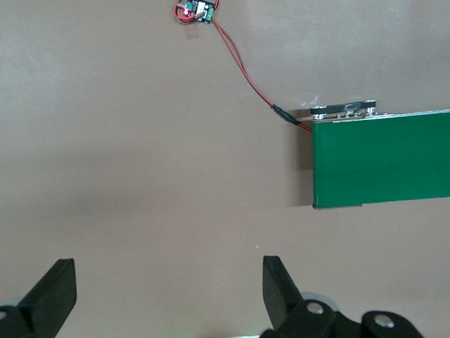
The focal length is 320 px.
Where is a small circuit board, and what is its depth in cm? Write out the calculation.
Position in the image: (197, 6)
Opposite edges: (184, 5), (212, 14)
Span in the image = √((212 - 184)² + (14 - 5)²) = 29 px
Real span ≈ 5.1 cm
Distance = focal length × real span / span in the image = 320 × 5.1 / 29 = 56.3 cm
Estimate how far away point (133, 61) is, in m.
0.580
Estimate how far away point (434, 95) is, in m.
0.579
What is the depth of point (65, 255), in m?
0.652
